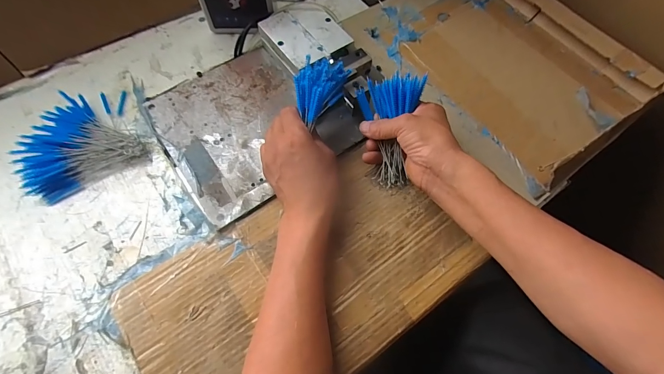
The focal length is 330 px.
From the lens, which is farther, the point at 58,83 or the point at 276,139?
the point at 58,83

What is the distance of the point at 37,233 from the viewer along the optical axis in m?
0.391

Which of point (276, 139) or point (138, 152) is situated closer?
point (276, 139)

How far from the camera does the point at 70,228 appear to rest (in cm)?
39.3

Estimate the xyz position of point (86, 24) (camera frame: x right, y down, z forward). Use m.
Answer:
(-0.379, -0.250, 0.503)

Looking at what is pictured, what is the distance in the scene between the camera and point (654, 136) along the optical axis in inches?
24.29

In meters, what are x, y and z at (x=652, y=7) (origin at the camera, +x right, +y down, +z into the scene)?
(0.505, -0.282, 0.512)

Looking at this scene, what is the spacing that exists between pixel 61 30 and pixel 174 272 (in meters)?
0.421

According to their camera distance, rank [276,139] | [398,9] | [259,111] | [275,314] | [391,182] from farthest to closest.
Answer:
[398,9], [259,111], [391,182], [276,139], [275,314]

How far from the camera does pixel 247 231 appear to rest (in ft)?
1.288

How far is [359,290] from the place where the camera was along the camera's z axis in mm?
368

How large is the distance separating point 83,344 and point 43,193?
0.644ft

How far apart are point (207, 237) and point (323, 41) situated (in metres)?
0.309

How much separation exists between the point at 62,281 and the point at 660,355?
0.561 meters

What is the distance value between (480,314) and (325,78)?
35.9cm

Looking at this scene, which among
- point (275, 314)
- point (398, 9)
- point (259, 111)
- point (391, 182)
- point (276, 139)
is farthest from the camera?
point (398, 9)

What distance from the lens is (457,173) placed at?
326 mm

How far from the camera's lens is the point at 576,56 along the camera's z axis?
0.531m

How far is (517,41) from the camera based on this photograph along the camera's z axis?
540 mm

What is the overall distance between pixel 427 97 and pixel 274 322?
1.215ft

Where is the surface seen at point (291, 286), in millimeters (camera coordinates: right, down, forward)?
(-39, 96, 314)

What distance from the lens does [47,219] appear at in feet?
1.311
